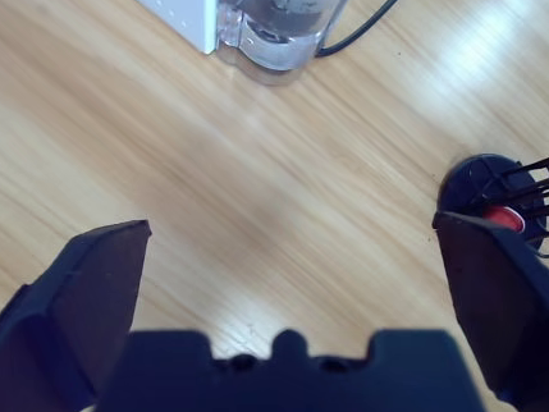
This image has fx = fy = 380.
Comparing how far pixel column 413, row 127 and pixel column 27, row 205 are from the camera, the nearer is pixel column 27, row 205.
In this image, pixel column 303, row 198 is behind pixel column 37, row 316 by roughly 253 millimetres.
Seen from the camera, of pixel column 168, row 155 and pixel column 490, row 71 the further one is pixel column 490, row 71.
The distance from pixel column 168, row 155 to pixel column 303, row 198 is 114 millimetres.
